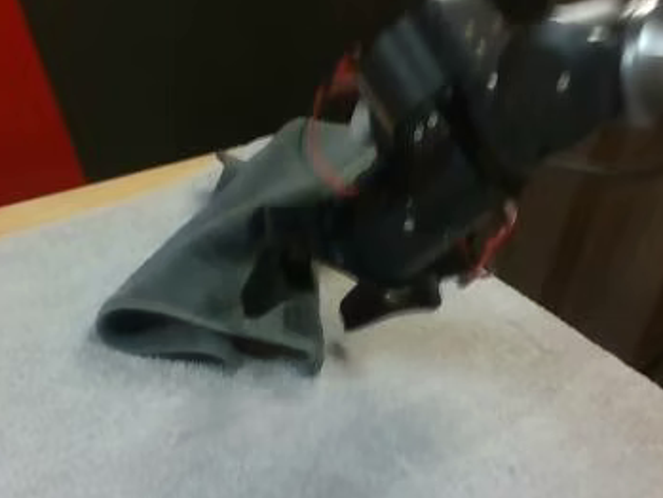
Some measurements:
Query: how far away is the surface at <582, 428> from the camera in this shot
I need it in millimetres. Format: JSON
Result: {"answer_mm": 575}
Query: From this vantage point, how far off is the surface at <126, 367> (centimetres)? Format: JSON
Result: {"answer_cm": 52.3}
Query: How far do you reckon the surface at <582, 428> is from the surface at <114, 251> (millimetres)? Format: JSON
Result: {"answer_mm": 248}
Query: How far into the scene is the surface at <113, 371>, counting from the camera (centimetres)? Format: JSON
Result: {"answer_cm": 51.8}
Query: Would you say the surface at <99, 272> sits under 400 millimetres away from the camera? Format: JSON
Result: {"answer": false}
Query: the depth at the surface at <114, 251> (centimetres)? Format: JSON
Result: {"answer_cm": 57.8}
